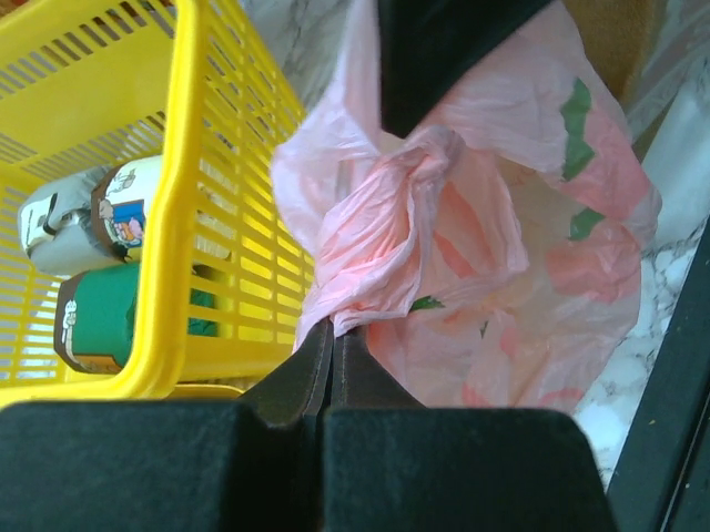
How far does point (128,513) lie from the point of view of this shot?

~29 mm

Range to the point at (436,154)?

~133 mm

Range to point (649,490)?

~294 mm

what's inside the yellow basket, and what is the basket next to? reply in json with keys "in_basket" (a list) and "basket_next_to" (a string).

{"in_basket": ["green package with dark brown end", "grey package", "whitish and brown package with a cartoon picture"], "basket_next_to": "pink plastic bag"}

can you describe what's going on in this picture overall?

a dark gripper is holding a thin, crumpled pink plastic bag with some green and darker pink print on it. to the left is a yellow slatted plastic basket with a few packaged items inside, including a green one and a grey one. the surface underneath looks like white and grey marble.

